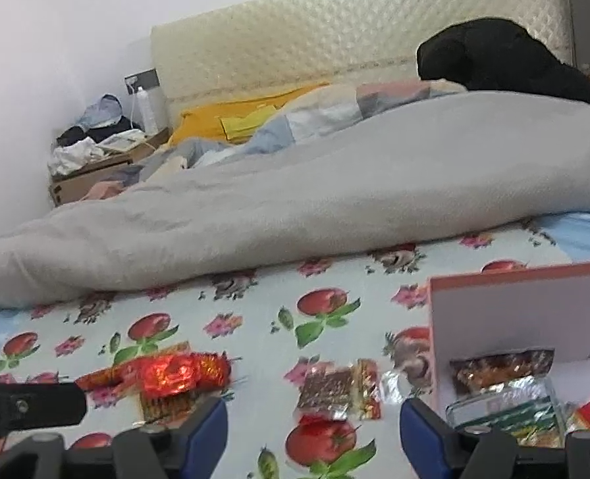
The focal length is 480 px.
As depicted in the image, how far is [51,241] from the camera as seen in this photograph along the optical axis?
0.855 m

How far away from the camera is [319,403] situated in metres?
0.480

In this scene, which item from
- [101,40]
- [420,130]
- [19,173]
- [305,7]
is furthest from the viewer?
[101,40]

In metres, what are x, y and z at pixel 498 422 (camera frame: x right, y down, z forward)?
(0.173, 0.153, 0.370)

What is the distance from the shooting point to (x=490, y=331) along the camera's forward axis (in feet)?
1.475

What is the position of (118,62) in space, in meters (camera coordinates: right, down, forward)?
(-0.855, -0.871, 2.164)

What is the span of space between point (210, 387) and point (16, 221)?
60.39 inches

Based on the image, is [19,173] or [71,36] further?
[71,36]

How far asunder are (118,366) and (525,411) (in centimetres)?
48.1

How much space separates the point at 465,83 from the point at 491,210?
67.9 cm

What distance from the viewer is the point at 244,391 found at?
526mm

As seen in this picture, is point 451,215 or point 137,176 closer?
point 451,215

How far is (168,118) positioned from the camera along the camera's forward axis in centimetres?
218.6

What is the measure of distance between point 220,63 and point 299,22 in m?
0.383

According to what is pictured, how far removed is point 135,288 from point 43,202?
4.477 ft

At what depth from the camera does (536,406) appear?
363 millimetres

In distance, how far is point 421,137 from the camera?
3.002 feet

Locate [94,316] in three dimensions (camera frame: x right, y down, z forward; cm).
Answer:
(-33.8, 12.4, 76.8)

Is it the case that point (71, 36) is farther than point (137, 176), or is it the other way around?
point (71, 36)

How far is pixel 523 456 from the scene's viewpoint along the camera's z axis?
0.079 meters

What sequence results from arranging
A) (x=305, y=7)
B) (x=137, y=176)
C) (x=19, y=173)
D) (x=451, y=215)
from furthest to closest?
(x=305, y=7)
(x=19, y=173)
(x=137, y=176)
(x=451, y=215)

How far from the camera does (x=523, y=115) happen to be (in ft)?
2.974

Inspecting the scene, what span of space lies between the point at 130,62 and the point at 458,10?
59.25 inches
